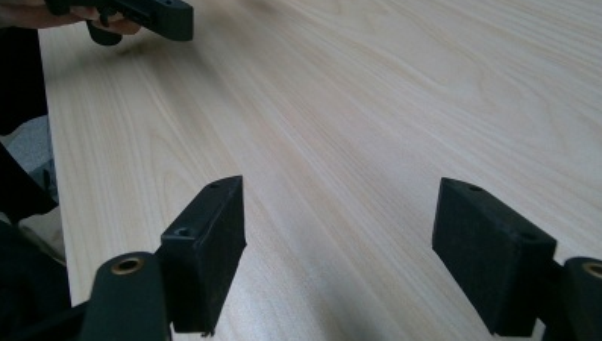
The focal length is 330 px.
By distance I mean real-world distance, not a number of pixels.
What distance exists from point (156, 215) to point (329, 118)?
111mm

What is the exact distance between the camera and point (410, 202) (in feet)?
0.494

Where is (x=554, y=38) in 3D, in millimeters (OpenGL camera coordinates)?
(147, 77, -188)

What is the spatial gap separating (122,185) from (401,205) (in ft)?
0.532

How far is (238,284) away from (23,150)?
1.789 meters

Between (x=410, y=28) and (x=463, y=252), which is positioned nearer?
(x=463, y=252)

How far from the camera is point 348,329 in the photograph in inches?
4.96

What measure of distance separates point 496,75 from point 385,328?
0.492ft

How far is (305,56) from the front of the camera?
0.763 ft

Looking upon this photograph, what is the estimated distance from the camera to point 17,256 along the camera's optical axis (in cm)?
24.2

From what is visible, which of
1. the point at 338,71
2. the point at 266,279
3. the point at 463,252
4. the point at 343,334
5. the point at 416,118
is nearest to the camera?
the point at 463,252

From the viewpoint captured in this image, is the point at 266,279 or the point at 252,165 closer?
the point at 266,279

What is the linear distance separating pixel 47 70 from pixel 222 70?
18.9cm

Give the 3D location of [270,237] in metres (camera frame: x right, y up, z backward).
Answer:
(-0.014, -0.032, -0.157)

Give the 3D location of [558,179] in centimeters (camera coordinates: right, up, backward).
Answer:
(11.2, -0.4, -14.0)

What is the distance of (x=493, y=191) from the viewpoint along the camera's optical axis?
0.473 feet

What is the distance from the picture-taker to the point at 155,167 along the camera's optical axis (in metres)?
0.203

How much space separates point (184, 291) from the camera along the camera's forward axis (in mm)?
68

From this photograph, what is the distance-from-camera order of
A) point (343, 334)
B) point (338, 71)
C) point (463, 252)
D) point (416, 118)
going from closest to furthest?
point (463, 252) → point (343, 334) → point (416, 118) → point (338, 71)

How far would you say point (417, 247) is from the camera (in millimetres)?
138

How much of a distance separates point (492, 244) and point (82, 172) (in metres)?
0.235

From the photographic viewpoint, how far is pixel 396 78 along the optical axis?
20.0 centimetres

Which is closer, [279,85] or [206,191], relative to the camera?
[206,191]
